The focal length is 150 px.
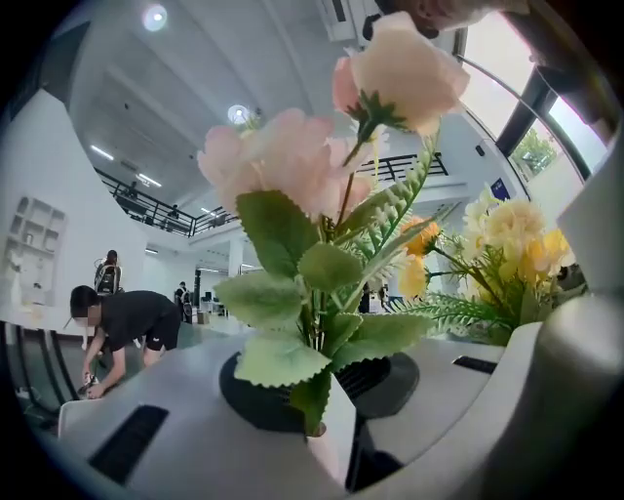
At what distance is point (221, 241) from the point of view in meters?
3.383

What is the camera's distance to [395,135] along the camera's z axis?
2.995 m

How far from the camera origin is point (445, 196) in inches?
84.40
